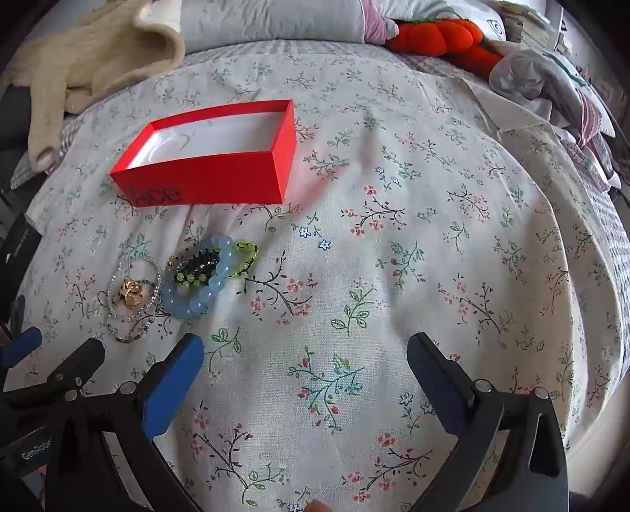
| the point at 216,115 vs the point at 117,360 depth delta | 2.8 inches |
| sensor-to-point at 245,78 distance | 13.8 inches |
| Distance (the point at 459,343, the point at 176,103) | 23.0 inches |
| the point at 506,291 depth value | 6.4 inches |
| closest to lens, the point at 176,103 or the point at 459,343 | the point at 459,343 |
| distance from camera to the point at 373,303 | 6.4 inches |
